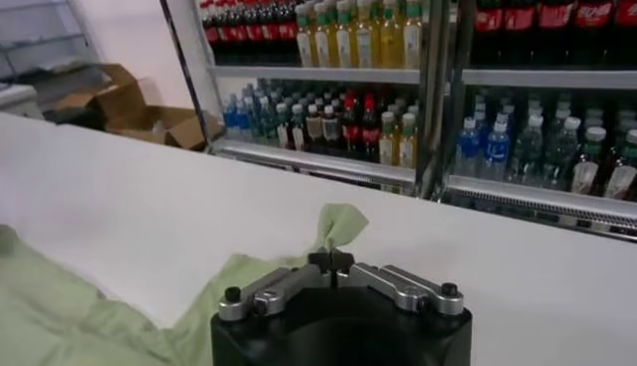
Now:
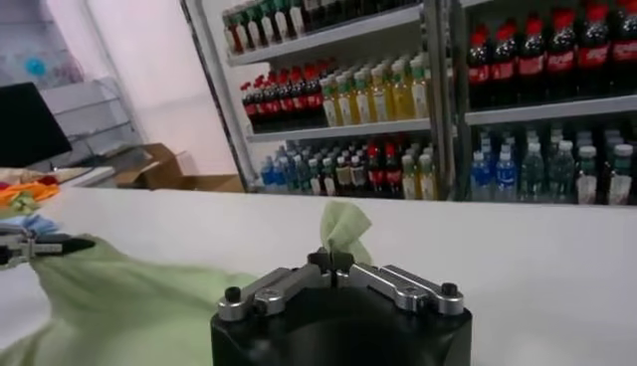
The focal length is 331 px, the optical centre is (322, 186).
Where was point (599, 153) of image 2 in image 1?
[608, 137]
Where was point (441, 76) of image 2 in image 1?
[442, 20]
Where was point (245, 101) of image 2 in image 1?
[205, 23]
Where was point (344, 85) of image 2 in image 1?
[324, 15]
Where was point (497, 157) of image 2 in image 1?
[490, 127]
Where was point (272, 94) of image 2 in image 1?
[237, 18]
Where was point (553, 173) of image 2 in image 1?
[551, 153]
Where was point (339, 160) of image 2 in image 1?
[311, 109]
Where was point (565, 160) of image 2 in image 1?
[567, 140]
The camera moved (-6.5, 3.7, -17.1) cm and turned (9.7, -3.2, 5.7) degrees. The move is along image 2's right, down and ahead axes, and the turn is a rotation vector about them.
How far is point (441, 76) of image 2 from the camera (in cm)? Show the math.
Same point in image 1: (442, 20)
Lens distortion: small
Without the rotation = (442, 20) rotated by (-9.7, 3.2, -5.7) degrees = (440, 72)
Disparity in y = 72 − 76 = -4 px, too small to triangulate
Estimated depth ≈ 99.2 cm
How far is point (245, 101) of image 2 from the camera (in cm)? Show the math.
Same point in image 1: (205, 23)
Lens distortion: small
Without the rotation = (205, 23) rotated by (-9.7, 3.2, -5.7) degrees = (220, 100)
Disparity in x = 220 − 245 = -25 px
Pixels from centre = 220 − 322 = -102 px
Depth = (focal length × move right − pixels from centre × move ahead) ÷ disparity = (331 × (-6.5) − (-102) × (-17.1)) ÷ (-25) = (-2151.5 − 1744.2) ÷ (-25) = -3895.7 ÷ (-25) = 155.8 cm
